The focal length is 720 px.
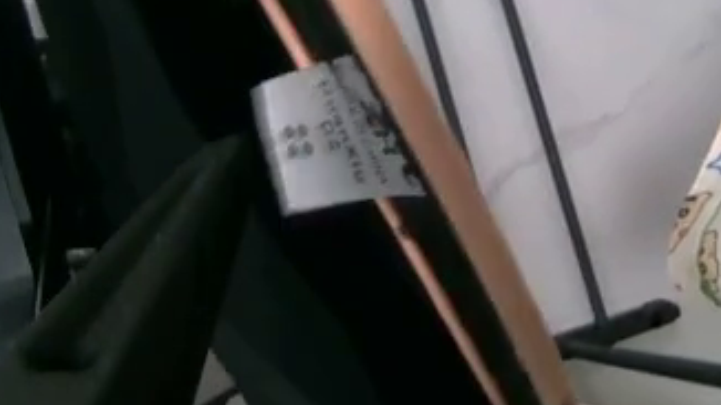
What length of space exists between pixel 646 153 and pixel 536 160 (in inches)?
7.62

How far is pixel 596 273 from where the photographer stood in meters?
1.069

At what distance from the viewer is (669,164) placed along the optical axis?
1.099 m

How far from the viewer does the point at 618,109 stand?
3.589 feet

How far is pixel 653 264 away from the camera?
1.083 m

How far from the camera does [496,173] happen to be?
3.481 feet

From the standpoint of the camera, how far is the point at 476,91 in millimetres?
1064

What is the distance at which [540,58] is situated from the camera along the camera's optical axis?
1.083 m

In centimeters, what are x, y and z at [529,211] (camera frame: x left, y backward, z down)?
(-26.2, -106.2, 1.4)

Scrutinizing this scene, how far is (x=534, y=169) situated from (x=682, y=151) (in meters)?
0.265

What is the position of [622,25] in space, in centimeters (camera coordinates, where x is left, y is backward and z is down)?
(-43.2, -110.5, -29.0)

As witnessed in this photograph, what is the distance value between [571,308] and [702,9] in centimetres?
55.8

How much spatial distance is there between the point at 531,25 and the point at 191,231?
3.430ft

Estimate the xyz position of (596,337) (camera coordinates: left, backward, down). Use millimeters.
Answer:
(-359, -1042, 205)

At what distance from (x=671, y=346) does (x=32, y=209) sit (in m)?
1.013

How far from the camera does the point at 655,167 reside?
1096mm

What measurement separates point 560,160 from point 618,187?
4.18 inches

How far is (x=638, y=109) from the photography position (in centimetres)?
109.8
